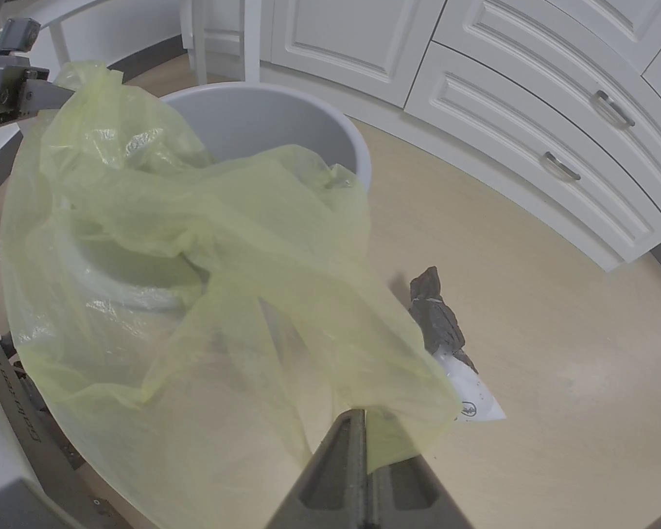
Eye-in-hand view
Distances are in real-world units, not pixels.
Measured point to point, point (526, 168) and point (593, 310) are 41.2 cm apart.
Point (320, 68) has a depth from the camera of 56.5 cm.
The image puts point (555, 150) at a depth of 41.1 cm.
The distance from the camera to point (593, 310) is 43.7 cm.
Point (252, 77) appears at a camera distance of 35.6 cm.
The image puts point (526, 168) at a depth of 48.5 cm.
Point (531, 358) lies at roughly 35.7 cm from the camera.
